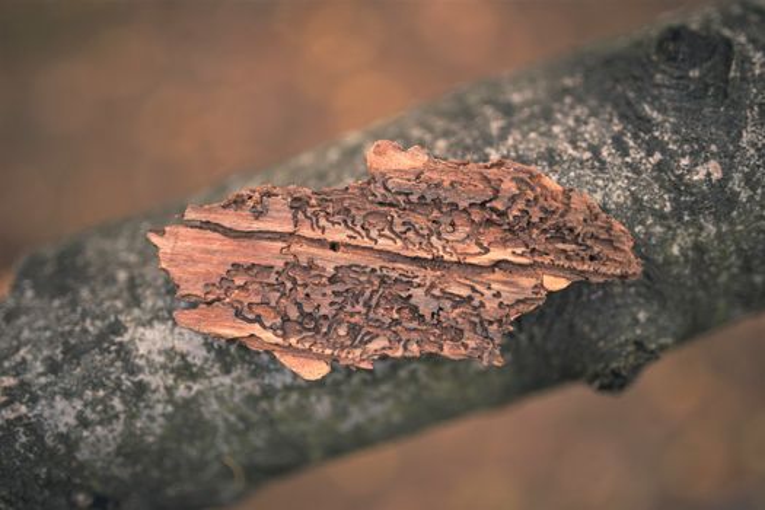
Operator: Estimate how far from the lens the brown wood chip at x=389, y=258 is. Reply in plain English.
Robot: The brown wood chip at x=389, y=258 is at a depth of 23.8 cm.
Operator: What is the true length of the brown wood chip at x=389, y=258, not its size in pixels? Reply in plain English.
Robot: The length of the brown wood chip at x=389, y=258 is about 11.0 cm.
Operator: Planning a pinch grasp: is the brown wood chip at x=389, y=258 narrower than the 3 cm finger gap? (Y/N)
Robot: N
